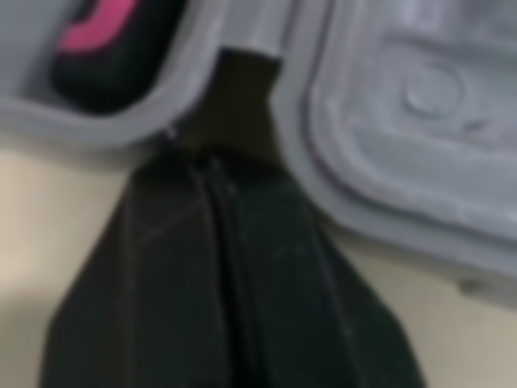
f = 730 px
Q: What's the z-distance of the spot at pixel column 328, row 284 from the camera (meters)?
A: It's about 0.070 m away.
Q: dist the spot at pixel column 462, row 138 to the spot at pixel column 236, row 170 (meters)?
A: I get 0.033 m.
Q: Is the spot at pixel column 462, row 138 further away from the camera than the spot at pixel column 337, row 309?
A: Yes
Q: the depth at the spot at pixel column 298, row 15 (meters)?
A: It's 0.087 m away.
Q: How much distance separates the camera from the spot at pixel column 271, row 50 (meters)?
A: Close to 0.085 m.
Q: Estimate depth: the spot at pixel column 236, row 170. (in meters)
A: 0.086 m.
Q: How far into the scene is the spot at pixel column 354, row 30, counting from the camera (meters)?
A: Close to 0.087 m.
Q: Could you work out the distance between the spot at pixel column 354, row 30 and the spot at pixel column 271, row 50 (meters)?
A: Looks like 0.011 m.
